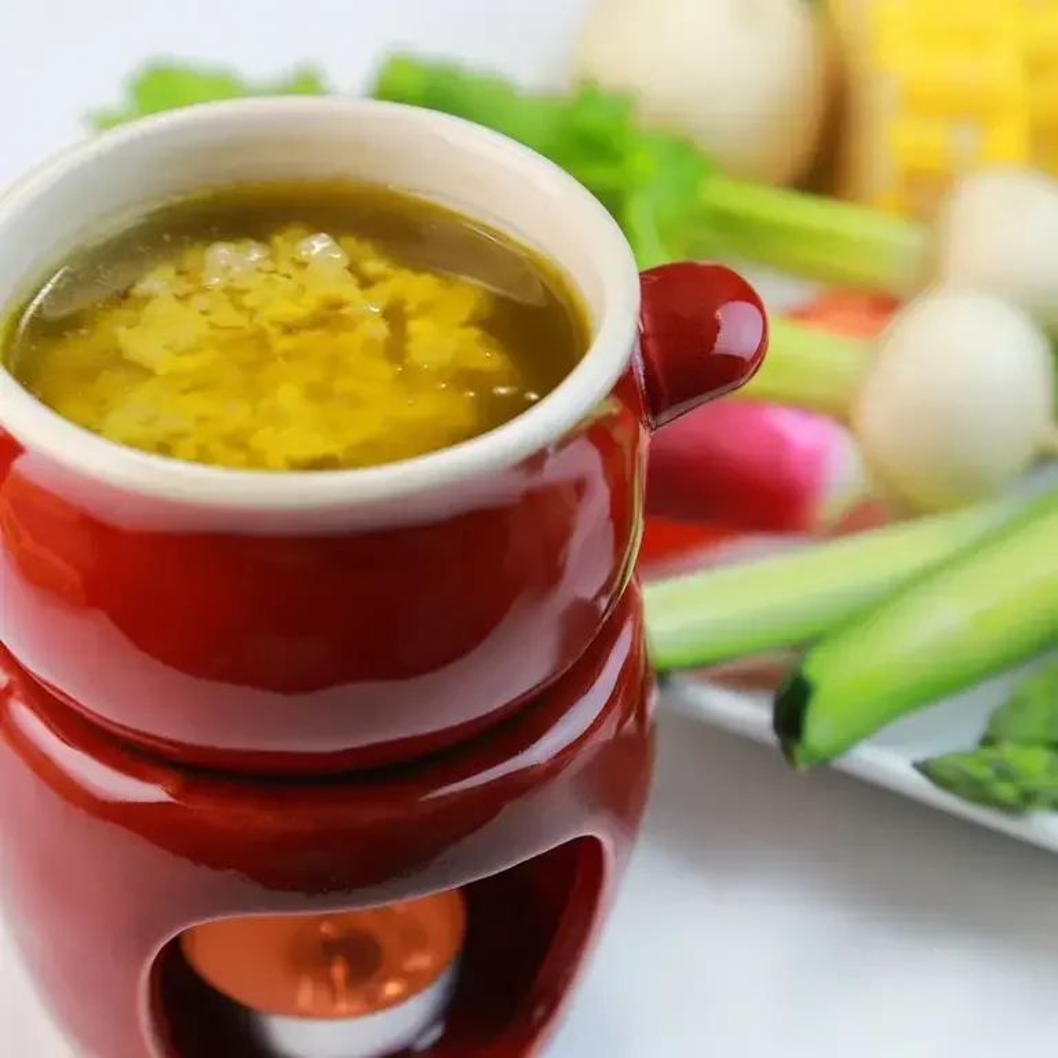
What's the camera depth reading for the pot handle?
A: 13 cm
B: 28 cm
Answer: B
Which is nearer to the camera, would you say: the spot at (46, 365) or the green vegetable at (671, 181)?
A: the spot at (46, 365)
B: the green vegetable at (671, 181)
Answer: A
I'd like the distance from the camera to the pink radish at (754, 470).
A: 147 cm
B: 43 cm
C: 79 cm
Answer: B
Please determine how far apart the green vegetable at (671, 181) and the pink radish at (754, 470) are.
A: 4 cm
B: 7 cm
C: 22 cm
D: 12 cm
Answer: B
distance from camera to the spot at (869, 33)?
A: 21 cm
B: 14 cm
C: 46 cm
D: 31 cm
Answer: C
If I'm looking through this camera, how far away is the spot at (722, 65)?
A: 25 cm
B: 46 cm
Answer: B
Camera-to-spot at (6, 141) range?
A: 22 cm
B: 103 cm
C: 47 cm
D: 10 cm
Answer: C
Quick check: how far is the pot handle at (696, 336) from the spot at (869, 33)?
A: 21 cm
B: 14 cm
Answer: A
